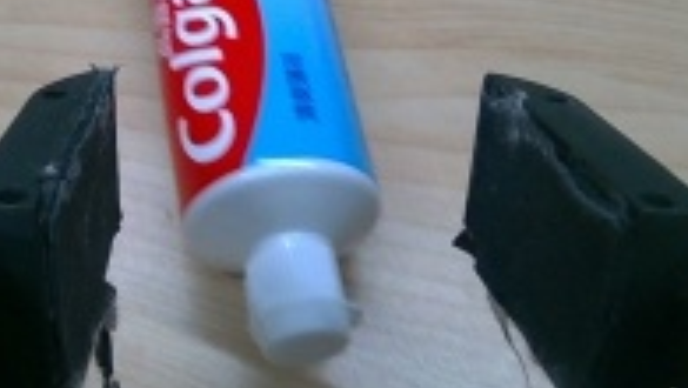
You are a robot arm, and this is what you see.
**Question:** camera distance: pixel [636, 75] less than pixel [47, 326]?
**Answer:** No.

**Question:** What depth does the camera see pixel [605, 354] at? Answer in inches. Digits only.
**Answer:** 3.3

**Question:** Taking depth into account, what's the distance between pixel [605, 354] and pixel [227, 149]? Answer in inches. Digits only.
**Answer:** 2.8

